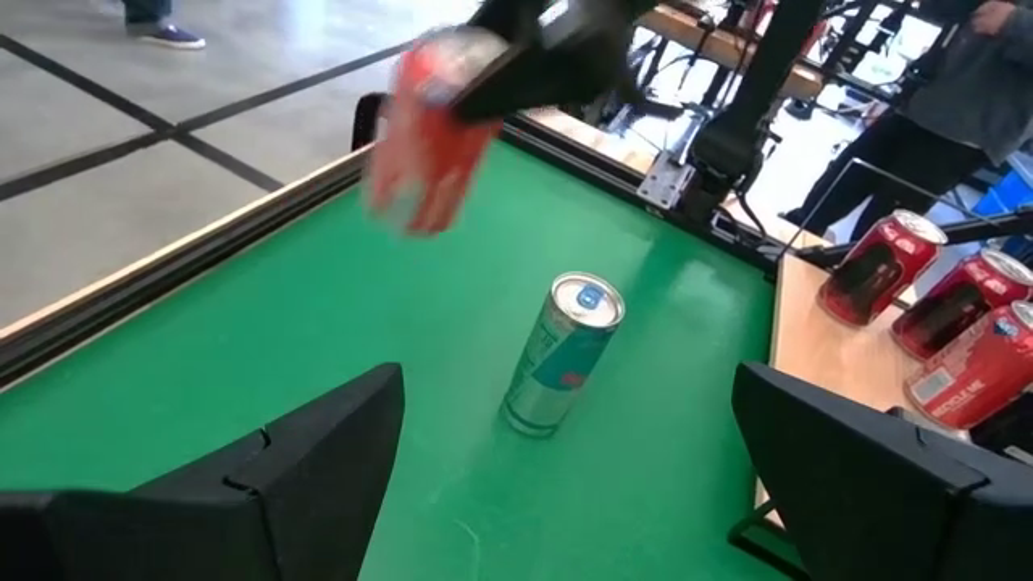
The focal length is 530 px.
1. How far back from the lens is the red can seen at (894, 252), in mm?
~534 millimeters.
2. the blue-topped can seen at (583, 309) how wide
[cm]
~4.8 centimeters.
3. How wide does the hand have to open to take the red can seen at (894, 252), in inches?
~2.6 inches.
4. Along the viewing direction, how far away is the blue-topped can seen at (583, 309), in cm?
~34.4 centimeters.
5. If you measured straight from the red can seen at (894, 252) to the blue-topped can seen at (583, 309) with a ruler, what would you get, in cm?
~39.8 centimeters.
